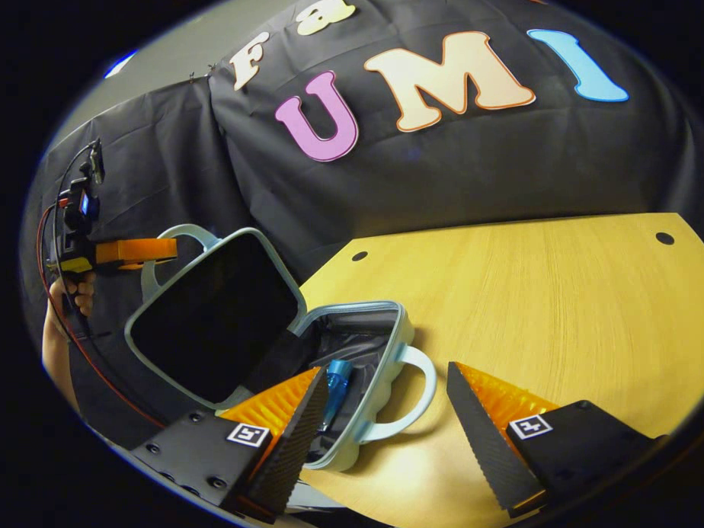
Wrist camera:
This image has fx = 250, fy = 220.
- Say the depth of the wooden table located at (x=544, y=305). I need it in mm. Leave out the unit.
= 315
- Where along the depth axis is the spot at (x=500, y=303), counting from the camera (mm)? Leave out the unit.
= 375
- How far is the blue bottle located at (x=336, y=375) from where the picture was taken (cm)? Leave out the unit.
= 37.3
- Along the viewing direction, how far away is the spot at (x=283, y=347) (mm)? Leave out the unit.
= 437
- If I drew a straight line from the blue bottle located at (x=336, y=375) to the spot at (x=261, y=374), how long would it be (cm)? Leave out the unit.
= 14.0
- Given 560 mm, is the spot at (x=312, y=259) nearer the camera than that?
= No
